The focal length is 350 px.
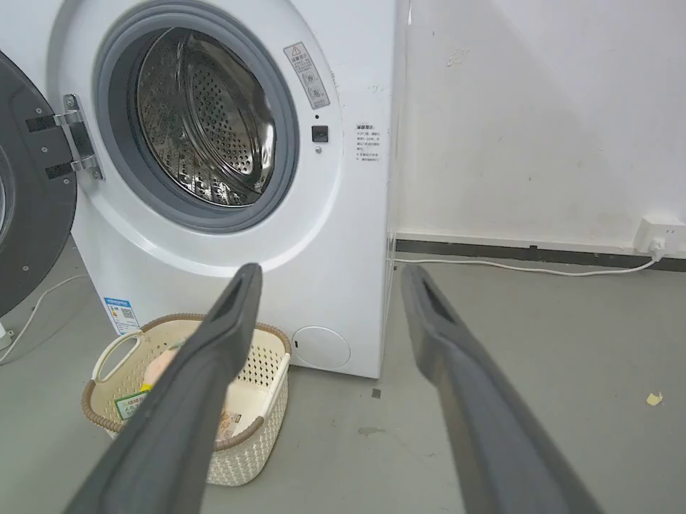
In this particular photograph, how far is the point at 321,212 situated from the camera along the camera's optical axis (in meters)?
0.53

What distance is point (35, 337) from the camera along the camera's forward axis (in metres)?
0.83

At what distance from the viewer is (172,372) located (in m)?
0.07

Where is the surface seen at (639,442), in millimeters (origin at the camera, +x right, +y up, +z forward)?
(493, -310, 593)

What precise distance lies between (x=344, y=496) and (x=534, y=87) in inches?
37.19

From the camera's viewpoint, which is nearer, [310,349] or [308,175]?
[308,175]

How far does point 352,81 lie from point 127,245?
1.651 ft

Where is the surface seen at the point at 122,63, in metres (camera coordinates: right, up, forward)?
(-0.331, 0.292, 0.495)

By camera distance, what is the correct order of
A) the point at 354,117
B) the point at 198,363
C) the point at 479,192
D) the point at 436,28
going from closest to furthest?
1. the point at 198,363
2. the point at 354,117
3. the point at 436,28
4. the point at 479,192

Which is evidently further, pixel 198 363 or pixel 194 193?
pixel 194 193

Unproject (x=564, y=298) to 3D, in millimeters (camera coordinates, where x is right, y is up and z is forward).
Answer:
(563, -106, 924)

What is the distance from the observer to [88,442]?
59.2 centimetres

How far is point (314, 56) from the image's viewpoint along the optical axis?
427 millimetres

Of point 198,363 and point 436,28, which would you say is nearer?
point 198,363

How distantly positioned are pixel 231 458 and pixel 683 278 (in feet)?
3.97

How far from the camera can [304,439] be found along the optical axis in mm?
608

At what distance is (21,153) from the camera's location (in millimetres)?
473

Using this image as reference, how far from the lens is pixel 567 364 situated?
74.3 cm

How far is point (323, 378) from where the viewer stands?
0.72m

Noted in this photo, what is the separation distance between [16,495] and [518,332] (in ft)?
3.29

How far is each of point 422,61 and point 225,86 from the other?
0.48 metres

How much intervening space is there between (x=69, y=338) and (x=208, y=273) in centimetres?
51.7

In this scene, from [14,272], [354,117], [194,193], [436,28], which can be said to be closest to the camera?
[354,117]
